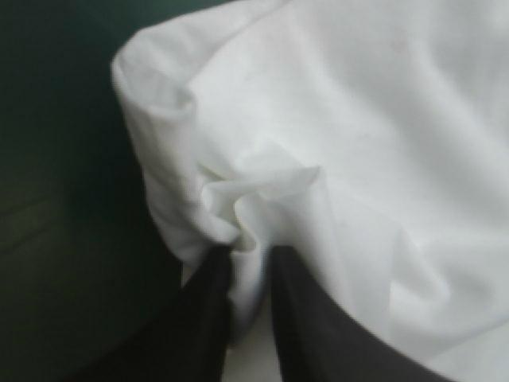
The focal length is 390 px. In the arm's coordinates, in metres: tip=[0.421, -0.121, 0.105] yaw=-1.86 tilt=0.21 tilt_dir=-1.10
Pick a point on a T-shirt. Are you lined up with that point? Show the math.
T-shirt: at (359, 159)
Where the gripper would land: (256, 274)
Offset right in the image ~ 0.040 m
Offset up in the image ~ 0.031 m
Image right, in the arm's axes = (cos(yaw), sin(yaw)) = (cos(-1.86), sin(-1.86)) = (-0.285, -0.958)
Image up, in the arm's axes = (-sin(yaw), cos(yaw)) = (0.958, -0.285)
Move = offset right * image right + offset up * image up = 0.040 * (-0.285, -0.958) + 0.031 * (0.958, -0.285) = (0.018, -0.047) m
Target = tip + move = (0.421, -0.121) + (0.018, -0.047) = (0.439, -0.168) m
Length of the move = sqrt(0.018**2 + (-0.047)**2) = 0.050 m
Lined up (within 0.02 m)? 0.050 >= 0.02, so no
